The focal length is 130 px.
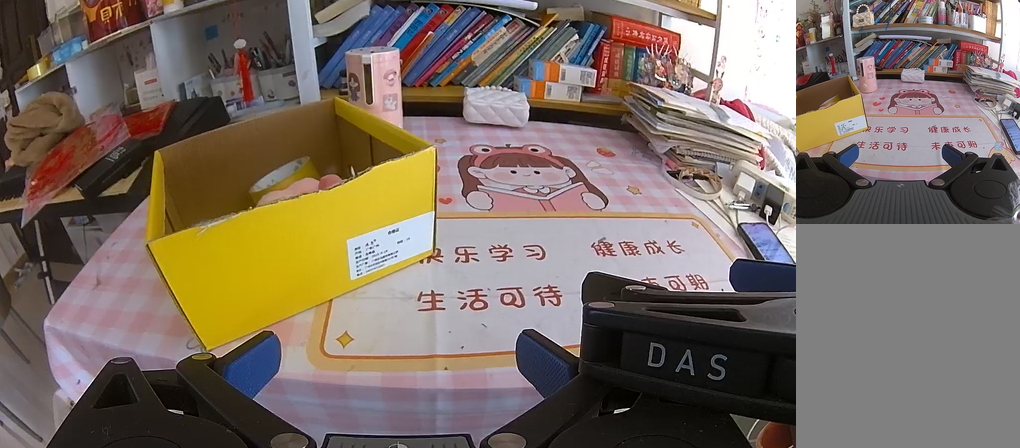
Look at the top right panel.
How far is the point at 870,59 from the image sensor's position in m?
0.50

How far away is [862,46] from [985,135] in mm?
759

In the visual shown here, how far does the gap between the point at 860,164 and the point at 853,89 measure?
21.5cm

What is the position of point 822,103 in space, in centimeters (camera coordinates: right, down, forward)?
(-32.8, -3.6, 41.4)

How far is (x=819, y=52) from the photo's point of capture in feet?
2.60

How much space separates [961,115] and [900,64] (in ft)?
1.67

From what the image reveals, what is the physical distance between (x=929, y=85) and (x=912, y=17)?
16.28 inches

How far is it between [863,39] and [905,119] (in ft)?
1.90

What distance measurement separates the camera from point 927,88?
2.010 ft

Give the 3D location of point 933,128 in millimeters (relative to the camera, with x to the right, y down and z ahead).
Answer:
(75, 48, 373)

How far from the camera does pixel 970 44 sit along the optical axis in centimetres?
67.0

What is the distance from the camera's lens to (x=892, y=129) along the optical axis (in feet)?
1.21

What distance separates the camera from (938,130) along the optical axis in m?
0.37

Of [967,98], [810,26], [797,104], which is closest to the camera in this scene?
[797,104]

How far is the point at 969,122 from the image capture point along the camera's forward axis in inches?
15.72

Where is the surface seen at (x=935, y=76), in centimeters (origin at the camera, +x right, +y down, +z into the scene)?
(16.3, -21.0, 73.0)

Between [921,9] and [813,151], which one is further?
[921,9]

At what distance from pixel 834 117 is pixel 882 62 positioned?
1.860ft

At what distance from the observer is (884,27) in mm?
585

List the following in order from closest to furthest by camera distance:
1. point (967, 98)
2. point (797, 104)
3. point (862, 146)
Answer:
1. point (862, 146)
2. point (797, 104)
3. point (967, 98)

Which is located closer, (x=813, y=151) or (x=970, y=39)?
(x=813, y=151)

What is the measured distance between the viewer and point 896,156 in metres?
0.29

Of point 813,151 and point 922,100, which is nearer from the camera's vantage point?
point 813,151
